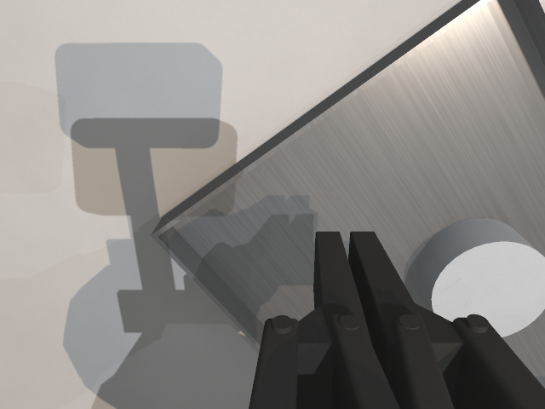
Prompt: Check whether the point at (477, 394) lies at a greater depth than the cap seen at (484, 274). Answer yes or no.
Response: no

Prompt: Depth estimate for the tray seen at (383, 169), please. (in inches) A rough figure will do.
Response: Estimated at 8 in.

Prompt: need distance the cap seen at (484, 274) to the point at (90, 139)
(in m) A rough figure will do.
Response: ~0.19 m

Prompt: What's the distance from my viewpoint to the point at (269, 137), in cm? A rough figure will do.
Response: Close to 19 cm.

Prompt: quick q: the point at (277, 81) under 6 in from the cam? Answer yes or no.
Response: no

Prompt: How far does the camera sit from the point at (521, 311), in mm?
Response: Estimated at 196 mm.

